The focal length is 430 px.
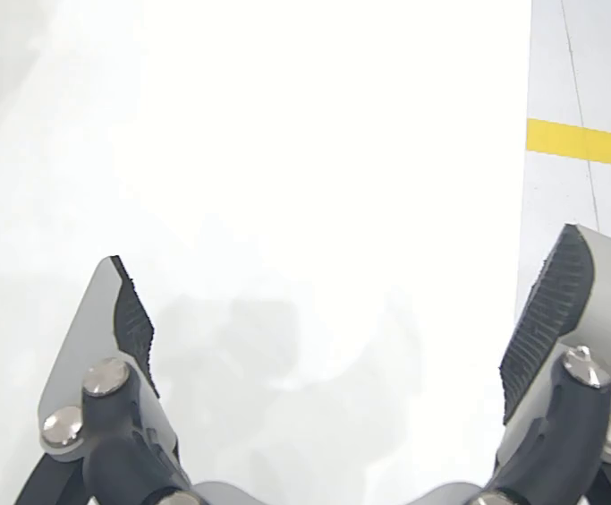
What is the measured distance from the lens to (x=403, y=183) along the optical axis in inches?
9.89

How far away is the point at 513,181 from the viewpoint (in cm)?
25.3

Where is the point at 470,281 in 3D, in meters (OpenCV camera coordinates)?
(0.090, 0.017, 0.234)

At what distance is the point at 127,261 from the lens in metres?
0.238

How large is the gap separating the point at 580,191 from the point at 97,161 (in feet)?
3.094

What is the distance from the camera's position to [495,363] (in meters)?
0.222

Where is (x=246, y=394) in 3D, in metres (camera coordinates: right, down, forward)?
(-0.028, 0.067, 0.219)

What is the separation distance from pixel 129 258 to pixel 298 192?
0.095 metres

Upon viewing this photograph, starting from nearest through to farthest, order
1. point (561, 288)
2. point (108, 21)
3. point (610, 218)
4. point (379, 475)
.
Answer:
point (561, 288) → point (379, 475) → point (108, 21) → point (610, 218)

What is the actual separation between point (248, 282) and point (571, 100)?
107.1cm

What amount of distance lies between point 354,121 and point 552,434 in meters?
0.226

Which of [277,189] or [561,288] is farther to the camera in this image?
[277,189]

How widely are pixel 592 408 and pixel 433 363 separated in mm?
159

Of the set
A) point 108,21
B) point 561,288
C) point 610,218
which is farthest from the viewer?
point 610,218

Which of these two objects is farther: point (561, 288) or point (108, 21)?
point (108, 21)

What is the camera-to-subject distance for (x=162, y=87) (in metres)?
0.270

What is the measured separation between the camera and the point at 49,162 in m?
0.254

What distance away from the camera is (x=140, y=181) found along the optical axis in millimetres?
251

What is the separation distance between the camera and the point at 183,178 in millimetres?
251

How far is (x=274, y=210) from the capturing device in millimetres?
246

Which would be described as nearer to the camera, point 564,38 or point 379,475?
point 379,475

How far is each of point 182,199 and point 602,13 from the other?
4.580 ft

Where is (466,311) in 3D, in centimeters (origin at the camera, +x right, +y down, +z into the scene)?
(8.6, 3.3, 23.0)
